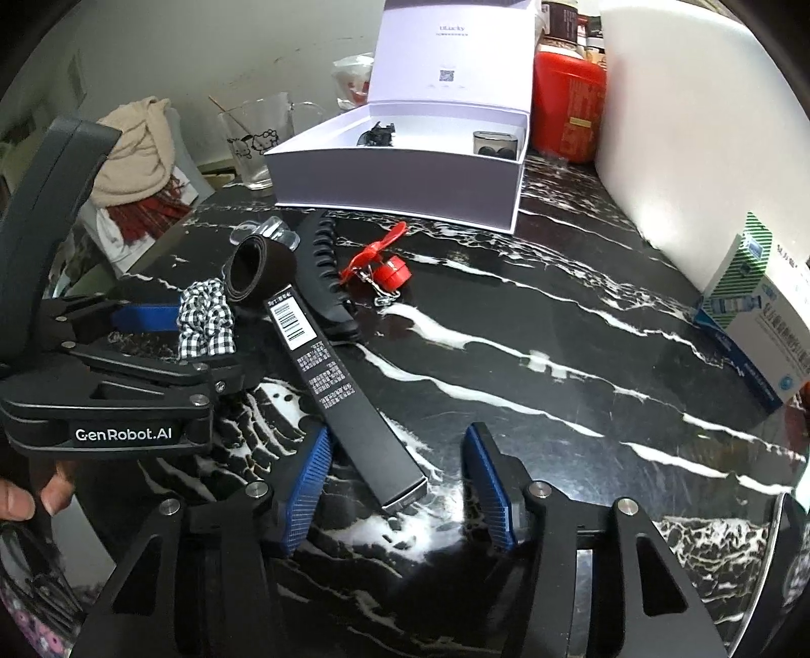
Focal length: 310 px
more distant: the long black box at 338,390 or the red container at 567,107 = red container
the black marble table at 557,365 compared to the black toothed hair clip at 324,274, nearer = black marble table
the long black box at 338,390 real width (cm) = 1.8
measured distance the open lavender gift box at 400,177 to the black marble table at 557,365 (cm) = 17.1
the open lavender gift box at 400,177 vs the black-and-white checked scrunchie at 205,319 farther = open lavender gift box
